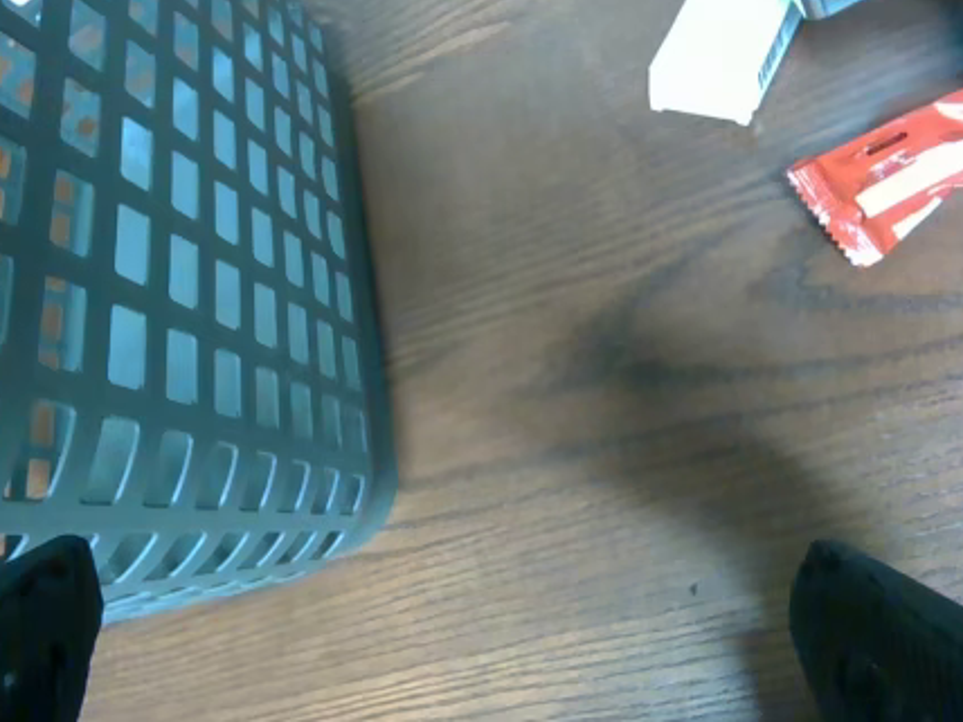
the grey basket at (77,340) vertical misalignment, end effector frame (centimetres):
2.3 down
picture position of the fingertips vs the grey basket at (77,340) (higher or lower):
lower
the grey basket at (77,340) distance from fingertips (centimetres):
15.0
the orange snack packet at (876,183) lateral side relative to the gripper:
right
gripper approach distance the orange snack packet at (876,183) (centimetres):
21.7
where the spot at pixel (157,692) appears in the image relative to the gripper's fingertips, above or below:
below
